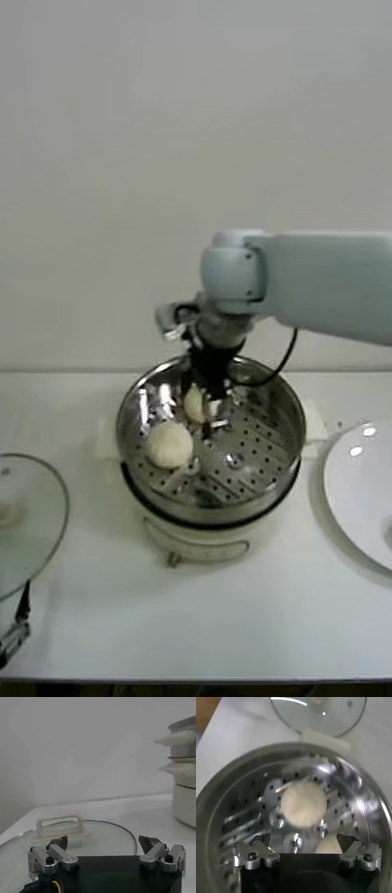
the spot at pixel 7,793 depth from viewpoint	68.8 centimeters
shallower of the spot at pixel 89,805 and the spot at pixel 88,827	the spot at pixel 88,827
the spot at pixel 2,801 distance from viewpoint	69.3 centimeters
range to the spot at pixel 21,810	70.6 centimeters
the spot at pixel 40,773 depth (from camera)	67.6 centimeters
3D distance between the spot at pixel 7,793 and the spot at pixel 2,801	3.5 centimeters
